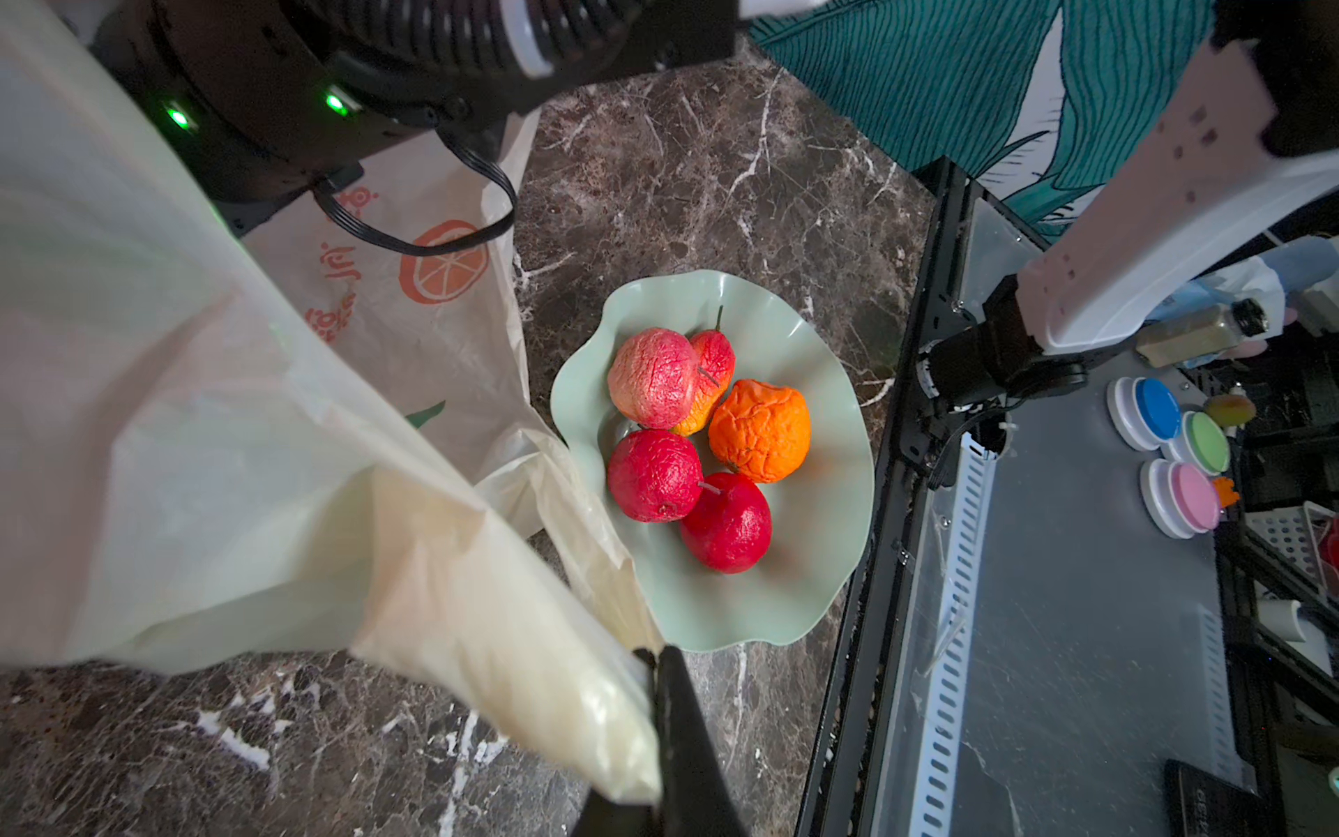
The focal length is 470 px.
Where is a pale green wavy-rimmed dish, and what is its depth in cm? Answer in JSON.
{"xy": [730, 608], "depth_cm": 28.2}
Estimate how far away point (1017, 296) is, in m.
0.350
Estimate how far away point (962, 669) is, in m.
0.388
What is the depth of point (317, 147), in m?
0.115
